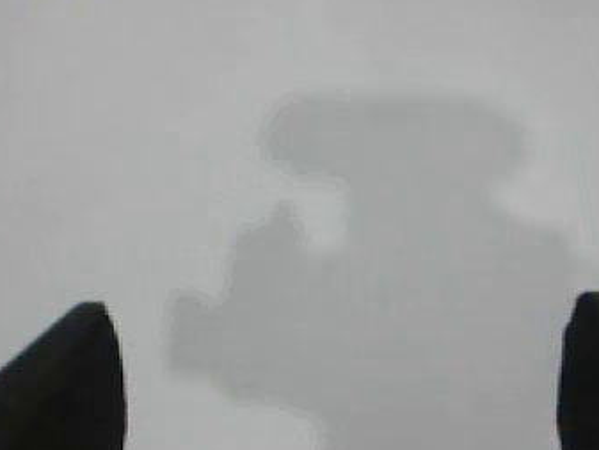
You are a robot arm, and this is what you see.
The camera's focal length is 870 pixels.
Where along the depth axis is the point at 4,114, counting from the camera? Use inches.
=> ~12.9 in
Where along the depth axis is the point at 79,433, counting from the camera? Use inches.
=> ~4.1 in
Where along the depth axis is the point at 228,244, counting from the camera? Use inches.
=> ~11.8 in
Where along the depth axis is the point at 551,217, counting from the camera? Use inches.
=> ~11.2 in
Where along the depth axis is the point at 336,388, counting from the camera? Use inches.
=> ~11.1 in
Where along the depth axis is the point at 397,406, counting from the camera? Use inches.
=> ~10.9 in
